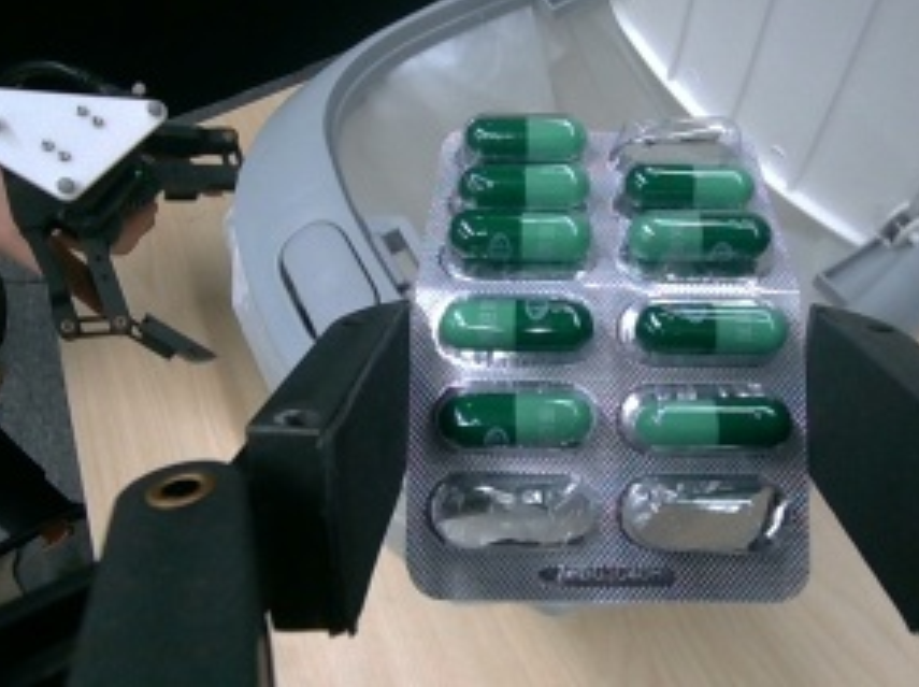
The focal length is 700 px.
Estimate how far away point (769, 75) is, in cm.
21.6
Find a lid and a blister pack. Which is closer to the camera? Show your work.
Lid: at (888, 33), depth: about 17.3 cm
Blister pack: at (607, 475), depth: about 8.3 cm
Depths: 8.3 < 17.3
Answer: blister pack
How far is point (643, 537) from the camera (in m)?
0.081
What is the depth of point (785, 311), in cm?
8.7
